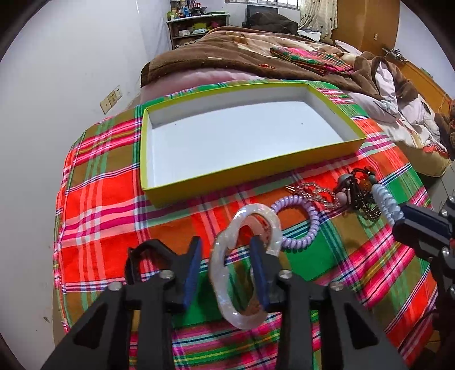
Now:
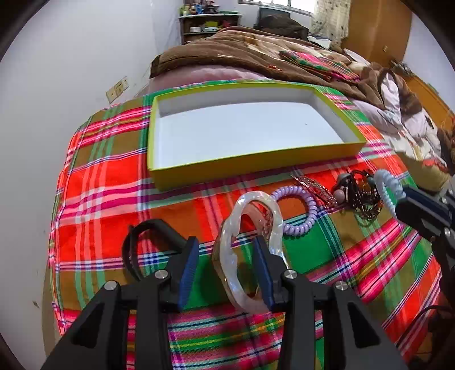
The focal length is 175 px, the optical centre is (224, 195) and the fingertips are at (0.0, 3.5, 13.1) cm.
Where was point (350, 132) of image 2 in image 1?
[348, 128]
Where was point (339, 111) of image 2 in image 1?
[335, 107]
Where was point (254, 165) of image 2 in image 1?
[251, 174]
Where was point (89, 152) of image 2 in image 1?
[84, 170]
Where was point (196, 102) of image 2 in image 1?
[189, 110]
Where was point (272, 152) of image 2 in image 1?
[269, 159]
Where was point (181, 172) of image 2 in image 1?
[176, 188]
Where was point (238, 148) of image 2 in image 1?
[234, 156]
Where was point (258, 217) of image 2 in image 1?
[259, 229]
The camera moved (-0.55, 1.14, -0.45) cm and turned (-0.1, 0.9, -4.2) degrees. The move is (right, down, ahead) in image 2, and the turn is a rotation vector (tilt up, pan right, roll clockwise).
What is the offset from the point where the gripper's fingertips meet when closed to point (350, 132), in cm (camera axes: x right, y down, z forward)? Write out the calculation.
Match in image 1: (348, 128)
Lens distortion: too large to triangulate
Depth by eye ≈ 20.3 cm
Right of the camera ≈ 19.2 cm
Down from the camera ≈ -9.7 cm
From the fingertips = (right, down, depth) - fingertips = (19.2, -9.7, 20.3) - (0.0, 3.5, 13.1) = (19.2, -13.2, 7.2) cm
Between the fingers? no
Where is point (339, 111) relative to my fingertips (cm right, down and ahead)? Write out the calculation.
Match in image 1: (335, 107)
Lens distortion: too large to triangulate
Depth by eye ≈ 21.5 cm
Right of the camera ≈ 18.5 cm
Down from the camera ≈ -13.6 cm
From the fingertips = (right, down, depth) - fingertips = (18.5, -13.6, 21.5) - (0.0, 3.5, 13.1) = (18.5, -17.1, 8.4) cm
Between the fingers? no
